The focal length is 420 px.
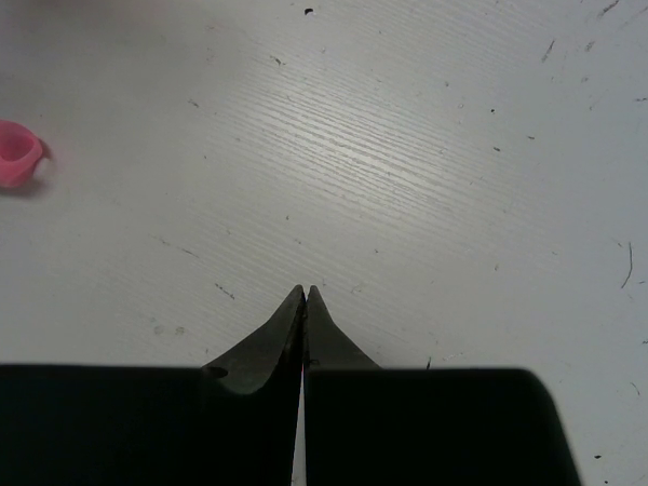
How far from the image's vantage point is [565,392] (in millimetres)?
259

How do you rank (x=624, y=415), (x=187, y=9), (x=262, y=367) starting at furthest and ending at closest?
(x=187, y=9)
(x=624, y=415)
(x=262, y=367)

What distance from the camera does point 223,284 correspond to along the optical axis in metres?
0.28

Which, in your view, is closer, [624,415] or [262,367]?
[262,367]

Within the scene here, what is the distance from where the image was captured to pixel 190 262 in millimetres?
279

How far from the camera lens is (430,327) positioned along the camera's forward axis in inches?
10.48

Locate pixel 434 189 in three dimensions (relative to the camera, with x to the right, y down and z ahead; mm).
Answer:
(70, -34, 267)

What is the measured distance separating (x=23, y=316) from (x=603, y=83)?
1.343 ft

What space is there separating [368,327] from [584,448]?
0.501ft

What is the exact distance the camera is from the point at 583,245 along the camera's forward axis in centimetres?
25.9

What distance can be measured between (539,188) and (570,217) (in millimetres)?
26

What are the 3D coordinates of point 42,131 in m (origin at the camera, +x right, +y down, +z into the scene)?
(-0.193, -0.077, 0.288)

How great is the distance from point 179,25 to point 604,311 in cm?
32.8

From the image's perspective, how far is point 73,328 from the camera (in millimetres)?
285

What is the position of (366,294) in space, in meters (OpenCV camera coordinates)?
(0.027, 0.033, 0.269)

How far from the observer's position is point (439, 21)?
0.879 feet

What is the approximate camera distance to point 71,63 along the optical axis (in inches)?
11.28

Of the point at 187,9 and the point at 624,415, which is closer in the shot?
the point at 624,415

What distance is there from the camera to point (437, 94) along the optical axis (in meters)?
0.27

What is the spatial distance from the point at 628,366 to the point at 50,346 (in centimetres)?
37.6

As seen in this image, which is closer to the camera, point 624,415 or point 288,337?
point 288,337

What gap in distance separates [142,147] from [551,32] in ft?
0.89

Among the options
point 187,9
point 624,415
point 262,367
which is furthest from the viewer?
point 187,9
